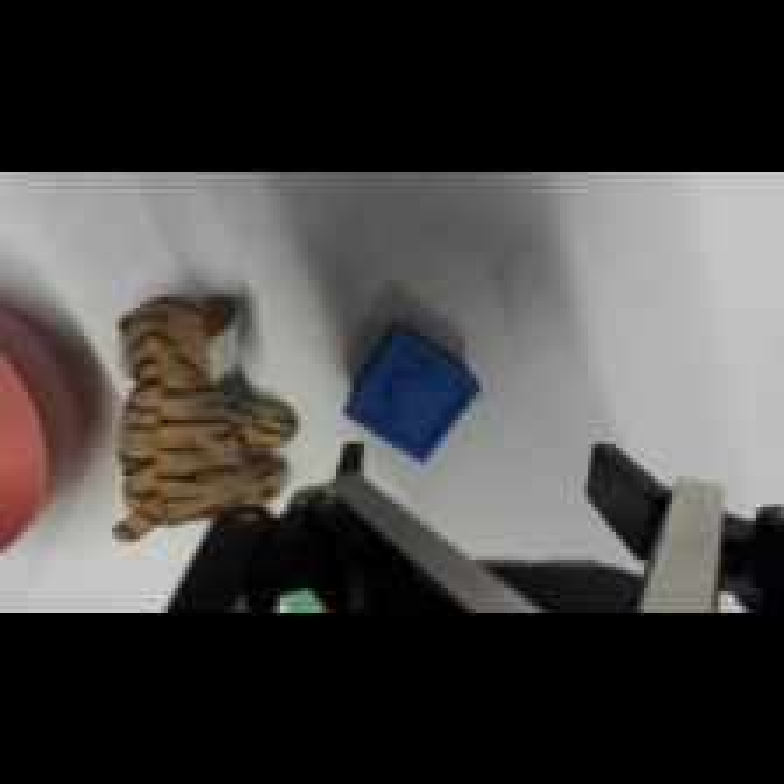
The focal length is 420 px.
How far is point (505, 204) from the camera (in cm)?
24.9
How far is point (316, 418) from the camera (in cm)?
28.4
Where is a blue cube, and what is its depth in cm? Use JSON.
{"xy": [411, 390], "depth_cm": 22.7}
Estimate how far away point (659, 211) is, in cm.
25.1
